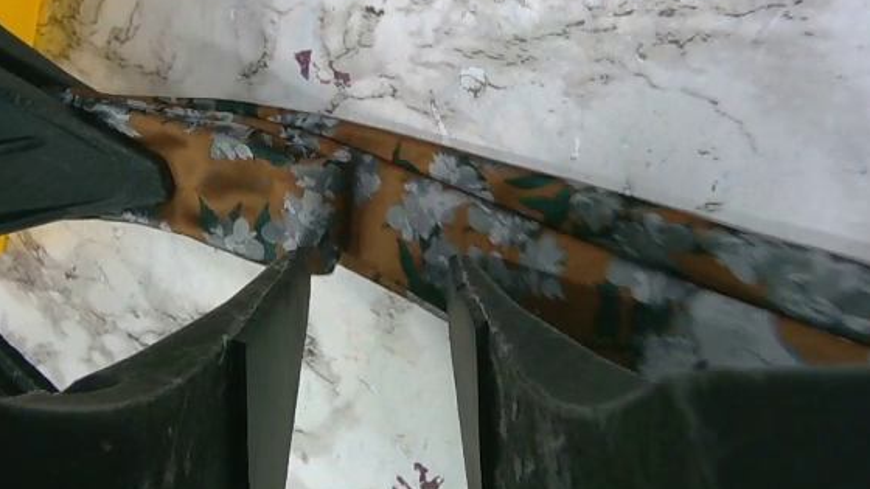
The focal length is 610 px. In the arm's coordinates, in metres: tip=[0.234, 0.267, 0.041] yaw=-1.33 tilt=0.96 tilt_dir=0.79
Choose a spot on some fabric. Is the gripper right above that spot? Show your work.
Fabric: at (665, 289)
Spot straight below the gripper: (413, 257)
Offset right in the picture ≈ 0.063 m
Offset up in the picture ≈ 0.000 m
Picture right, in the arm's axes = (cos(yaw), sin(yaw)) = (cos(-1.33), sin(-1.33)) = (0.238, -0.971)
Picture up, in the arm's axes = (-sin(yaw), cos(yaw)) = (0.971, 0.238)
Move = offset right × picture right + offset up × picture up = 0.063 × (0.238, -0.971) + 0.000 × (0.971, 0.238) = (0.015, -0.061) m
Goal = tip + move = (0.234, 0.267) + (0.015, -0.061) = (0.249, 0.206) m
Length of the move = √(0.015² + (-0.061)²) = 0.063 m
Lined up (within 0.02 m)? 0.063 ≥ 0.02, so no
